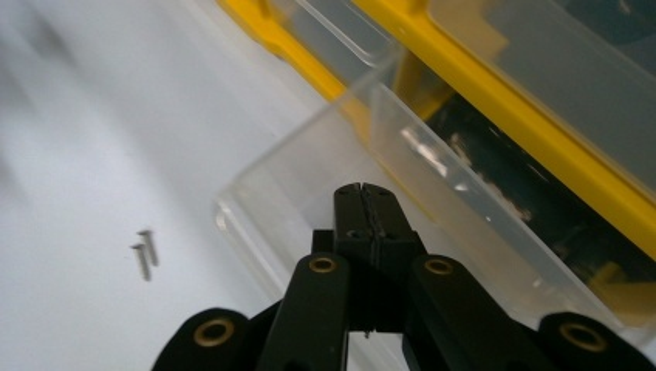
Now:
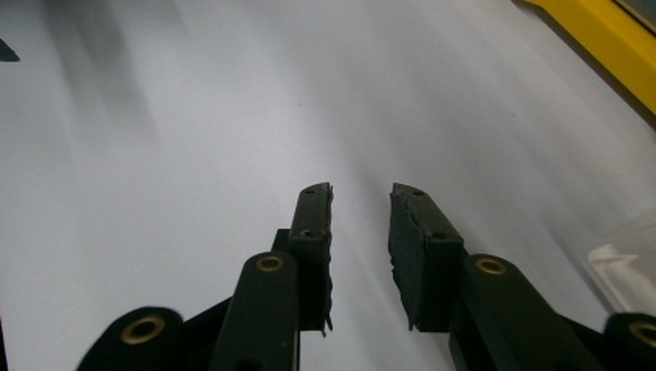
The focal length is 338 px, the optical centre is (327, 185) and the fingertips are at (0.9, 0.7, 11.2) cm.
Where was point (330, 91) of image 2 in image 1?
[149, 140]
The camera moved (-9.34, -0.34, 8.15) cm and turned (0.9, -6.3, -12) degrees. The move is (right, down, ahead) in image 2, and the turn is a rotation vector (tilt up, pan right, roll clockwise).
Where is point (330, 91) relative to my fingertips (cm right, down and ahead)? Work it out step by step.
Same point in image 1: (149, 140)
Lens distortion: small
Corrected for the turn = (149, 140) rotated by (-0.9, 6.3, 12) degrees = (206, 117)
Disparity in x = 206 - 330 = -124 px
Pixels from centre = 206 - 327 = -121 px
Depth = (focal length · move right - pixels from centre · move ahead) / disparity = (338 · (-9.34) - (-121) · 8.15) / (-124) = (-3156.92 - (-986.15)) / (-124) = -2170.77 / (-124) = 17.5 cm
Right of the camera = (x - centre x) · depth / focal length = (330 - 327) · 17.5 / 338 = 0.2 cm
Down from the camera = (y - centre y) · depth / focal length = (91 - 185) · 17.5 / 338 = -4.9 cm
From the fingertips = (right, down, depth) - fingertips = (0.2, -4.9, 17.5) - (0.9, 0.7, 11.2) = (-0.7, -5.6, 6.3) cm
If I closed now, would that point be between the fingertips? no
